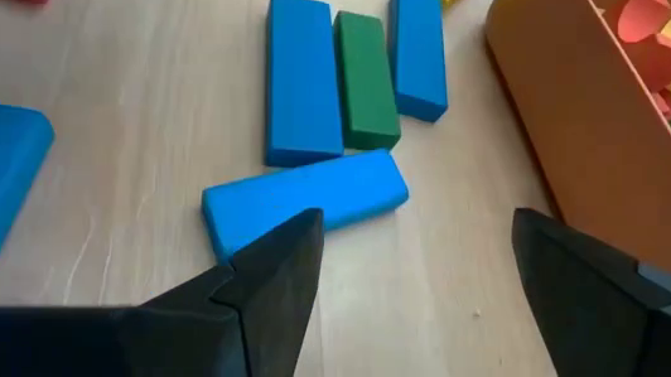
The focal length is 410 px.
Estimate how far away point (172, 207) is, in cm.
14.4
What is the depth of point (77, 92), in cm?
15.2
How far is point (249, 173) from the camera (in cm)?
16.1
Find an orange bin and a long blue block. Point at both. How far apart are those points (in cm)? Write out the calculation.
Orange bin: pixel (633, 196), depth ≈ 16.5 cm
Long blue block: pixel (353, 187), depth ≈ 16.0 cm
Difference across the image ≈ 11.4 cm
Depth difference = 16.5 − 16.0 = 0.5 cm
Straight-line distance = √(difference across the image² + depth difference²) = √(11.4² + 0.5²) = 11.4 cm
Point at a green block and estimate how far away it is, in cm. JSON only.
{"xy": [370, 116], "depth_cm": 18.2}
